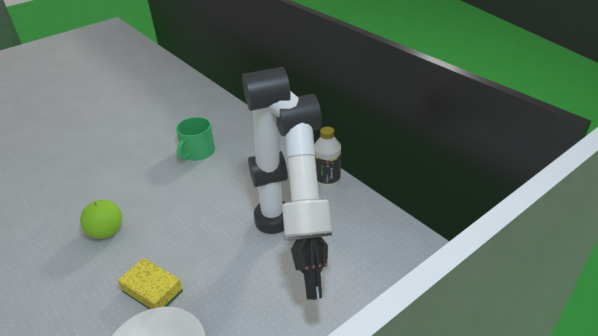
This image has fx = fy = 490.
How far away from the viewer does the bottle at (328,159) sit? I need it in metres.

Maybe 1.084 m.

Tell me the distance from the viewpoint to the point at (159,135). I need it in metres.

The depth is 1.340 m.

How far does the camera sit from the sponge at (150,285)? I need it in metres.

Maybe 0.894 m.

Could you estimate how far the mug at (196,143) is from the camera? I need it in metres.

About 1.212 m from the camera.

